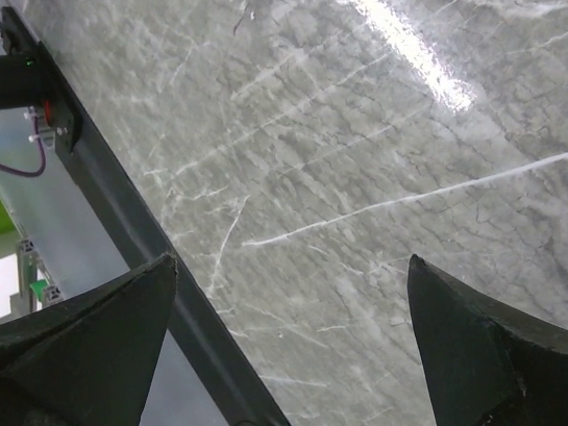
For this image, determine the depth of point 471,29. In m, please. 0.174 m
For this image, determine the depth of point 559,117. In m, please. 0.161 m
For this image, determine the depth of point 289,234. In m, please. 0.301 m
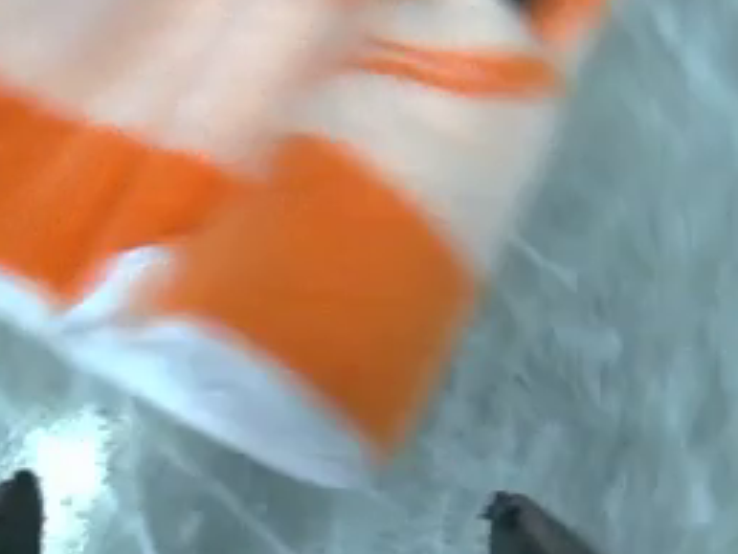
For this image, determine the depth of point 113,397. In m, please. 0.290 m
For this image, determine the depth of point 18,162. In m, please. 0.285 m
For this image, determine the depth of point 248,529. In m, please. 0.289 m
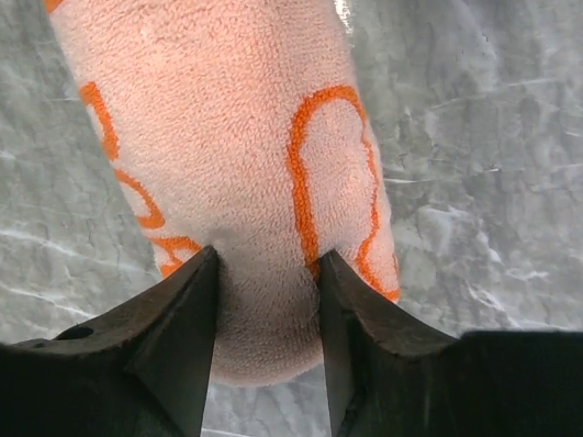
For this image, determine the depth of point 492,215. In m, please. 0.196 m
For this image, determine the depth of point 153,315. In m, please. 0.086 m
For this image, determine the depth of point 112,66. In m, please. 0.109 m
